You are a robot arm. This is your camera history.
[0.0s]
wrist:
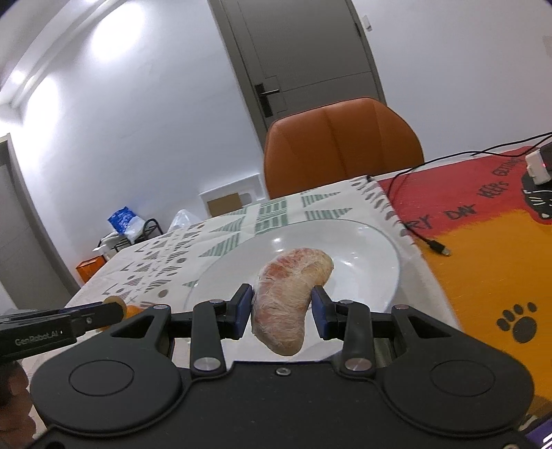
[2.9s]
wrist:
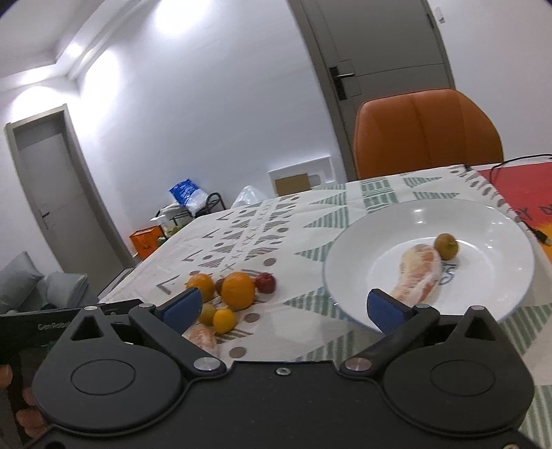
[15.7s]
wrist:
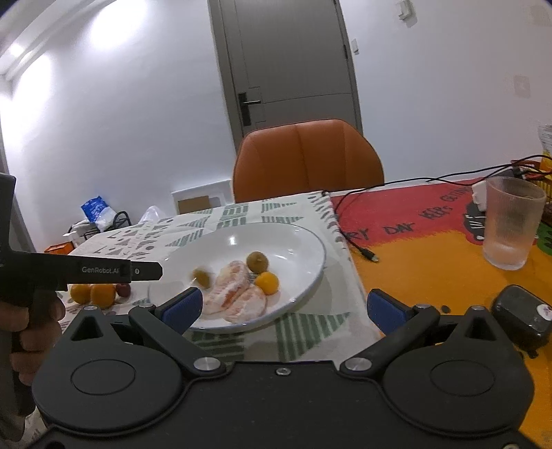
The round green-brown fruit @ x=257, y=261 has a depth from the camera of 12 in.
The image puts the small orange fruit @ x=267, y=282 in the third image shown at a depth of 11 in.
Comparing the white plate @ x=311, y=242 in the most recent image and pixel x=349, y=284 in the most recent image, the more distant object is the white plate @ x=311, y=242 in the most recent image.
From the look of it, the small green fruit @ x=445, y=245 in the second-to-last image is 9 in from the camera.
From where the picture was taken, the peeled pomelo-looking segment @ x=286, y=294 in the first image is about 5 in away.
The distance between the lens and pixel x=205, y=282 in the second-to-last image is 12 in.
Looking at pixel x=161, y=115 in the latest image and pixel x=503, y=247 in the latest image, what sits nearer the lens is pixel x=503, y=247 in the latest image.
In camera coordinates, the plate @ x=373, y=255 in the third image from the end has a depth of 9 in.
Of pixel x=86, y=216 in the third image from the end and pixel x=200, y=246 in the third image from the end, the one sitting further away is pixel x=86, y=216 in the third image from the end.
